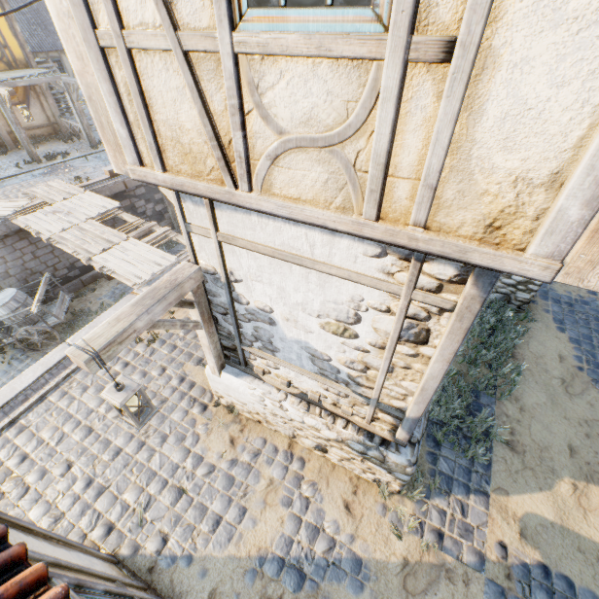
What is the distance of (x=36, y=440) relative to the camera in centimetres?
512

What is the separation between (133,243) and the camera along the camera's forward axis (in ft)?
29.4

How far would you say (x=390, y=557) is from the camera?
402 cm

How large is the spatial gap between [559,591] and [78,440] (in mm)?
7027

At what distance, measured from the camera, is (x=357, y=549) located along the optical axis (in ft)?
13.4

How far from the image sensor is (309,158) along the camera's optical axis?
2.05m

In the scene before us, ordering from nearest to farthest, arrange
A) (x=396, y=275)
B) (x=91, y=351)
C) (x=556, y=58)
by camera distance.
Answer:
(x=556, y=58) < (x=396, y=275) < (x=91, y=351)

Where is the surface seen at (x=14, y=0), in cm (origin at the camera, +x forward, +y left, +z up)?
(2246, 2075, 2173)

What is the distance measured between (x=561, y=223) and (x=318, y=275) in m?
1.78

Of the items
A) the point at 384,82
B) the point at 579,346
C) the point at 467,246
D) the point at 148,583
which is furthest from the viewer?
the point at 579,346

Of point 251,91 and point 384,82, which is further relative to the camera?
point 251,91

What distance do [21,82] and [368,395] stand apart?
19.0 metres

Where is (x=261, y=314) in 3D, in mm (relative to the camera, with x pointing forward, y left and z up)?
(3778, 469, -182)

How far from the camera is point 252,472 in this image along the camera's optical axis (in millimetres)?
4762

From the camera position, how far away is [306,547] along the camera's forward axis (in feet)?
13.4

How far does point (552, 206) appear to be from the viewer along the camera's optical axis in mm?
1593

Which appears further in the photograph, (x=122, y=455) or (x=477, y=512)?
(x=122, y=455)

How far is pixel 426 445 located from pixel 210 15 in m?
5.75

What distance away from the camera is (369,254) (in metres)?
2.53

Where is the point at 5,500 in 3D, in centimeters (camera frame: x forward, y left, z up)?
(450, 428, -292)

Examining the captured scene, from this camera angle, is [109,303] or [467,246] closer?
[467,246]

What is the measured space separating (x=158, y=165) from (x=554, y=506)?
258 inches

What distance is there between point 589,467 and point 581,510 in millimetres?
744
